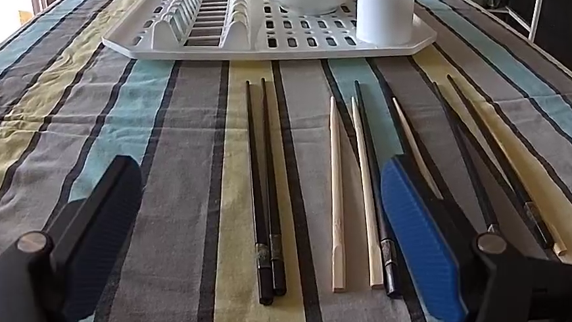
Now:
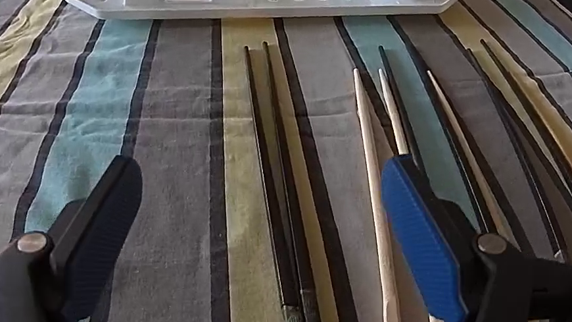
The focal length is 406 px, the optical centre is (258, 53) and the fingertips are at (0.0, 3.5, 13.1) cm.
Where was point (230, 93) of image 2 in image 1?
[232, 113]
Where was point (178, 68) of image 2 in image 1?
[193, 95]
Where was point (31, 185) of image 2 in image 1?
[75, 168]
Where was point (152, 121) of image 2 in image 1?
[171, 130]
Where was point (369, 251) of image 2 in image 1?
[326, 218]
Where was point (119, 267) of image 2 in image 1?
[139, 220]
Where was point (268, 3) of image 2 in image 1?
[268, 49]
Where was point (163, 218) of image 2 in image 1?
[174, 191]
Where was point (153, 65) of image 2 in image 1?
[174, 93]
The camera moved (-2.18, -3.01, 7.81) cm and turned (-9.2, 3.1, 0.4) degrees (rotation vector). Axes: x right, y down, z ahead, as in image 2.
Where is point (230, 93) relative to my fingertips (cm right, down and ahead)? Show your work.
Same point in image 1: (232, 113)
Lens distortion: small
With the camera's turn undone = (232, 113) rotated by (9.2, -3.1, -0.4) degrees = (210, 48)
Shift in y = 48 - 93 = -45 px
Pixels from centre = 48 - 53 = -5 px
Depth = (focal length * move down - pixels from centre * move ahead) / shift = (406 * (-3.01) - (-5) * 7.81) / (-45) = (-1222.06 - (-39.05)) / (-45) = -1183.01 / (-45) = 26.3 cm
Right of the camera = (x - centre x) * depth / focal length = (230 - 258) * 26.3 / 406 = -1.8 cm
Down from the camera = (y - centre y) * depth / focal length = (93 - 53) * 26.3 / 406 = 2.6 cm
Offset = (right, down, depth) - fingertips = (-1.8, 2.6, 26.3) - (0.0, 3.5, 13.1) = (-1.8, -0.9, 13.2) cm
If I closed now, would that point be between the fingertips? no
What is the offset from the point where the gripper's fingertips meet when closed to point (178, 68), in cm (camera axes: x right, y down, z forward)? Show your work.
Same point in image 1: (193, 95)
Lens distortion: small
With the camera's turn undone = (193, 95) rotated by (9.2, -3.1, -0.4) degrees = (171, 30)
Shift in y = 30 - 68 = -38 px
Pixels from centre = 30 - 53 = -23 px
Depth = (focal length * move down - pixels from centre * move ahead) / shift = (406 * (-3.01) - (-23) * 7.81) / (-38) = (-1222.06 - (-179.63)) / (-38) = -1042.43 / (-38) = 27.4 cm
Right of the camera = (x - centre x) * depth / focal length = (178 - 258) * 27.4 / 406 = -5.4 cm
Down from the camera = (y - centre y) * depth / focal length = (68 - 53) * 27.4 / 406 = 1.0 cm
Offset = (right, down, depth) - fingertips = (-5.4, 1.0, 27.4) - (0.0, 3.5, 13.1) = (-5.4, -2.5, 14.3) cm
If I closed now, would that point be between the fingertips? no
